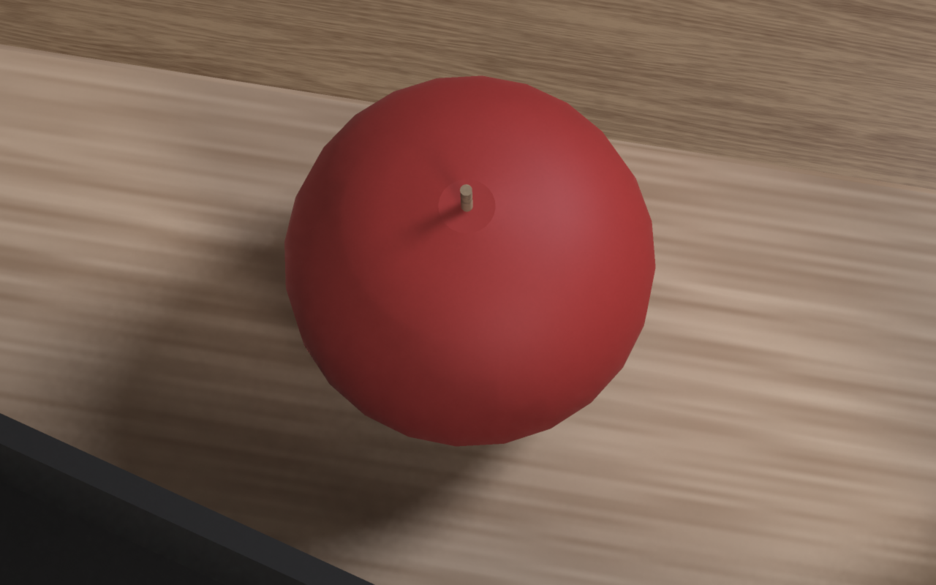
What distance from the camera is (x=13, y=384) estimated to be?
543mm

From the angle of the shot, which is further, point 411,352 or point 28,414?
point 28,414

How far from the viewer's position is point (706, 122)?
49.03 inches

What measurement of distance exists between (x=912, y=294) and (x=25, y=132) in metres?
0.225

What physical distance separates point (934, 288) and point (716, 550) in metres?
0.085

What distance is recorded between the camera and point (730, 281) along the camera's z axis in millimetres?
548

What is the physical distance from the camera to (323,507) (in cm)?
53.3

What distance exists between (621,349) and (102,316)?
0.445 ft

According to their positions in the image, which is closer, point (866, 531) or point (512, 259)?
point (512, 259)

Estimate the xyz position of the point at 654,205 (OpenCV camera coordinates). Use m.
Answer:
(0.046, -0.022, 0.554)

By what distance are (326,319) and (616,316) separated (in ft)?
0.207

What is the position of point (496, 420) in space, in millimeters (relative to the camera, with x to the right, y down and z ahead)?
(6, 28, 487)

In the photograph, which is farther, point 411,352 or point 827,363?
point 827,363

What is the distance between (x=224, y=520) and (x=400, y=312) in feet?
0.189

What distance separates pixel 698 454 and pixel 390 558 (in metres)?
0.078

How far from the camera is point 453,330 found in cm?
47.1

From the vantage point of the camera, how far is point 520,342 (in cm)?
47.3

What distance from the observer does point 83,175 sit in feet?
1.832

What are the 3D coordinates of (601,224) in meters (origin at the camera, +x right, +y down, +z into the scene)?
(0.029, -0.015, 0.480)

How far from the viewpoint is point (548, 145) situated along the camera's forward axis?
481 mm

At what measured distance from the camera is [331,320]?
1.586 ft
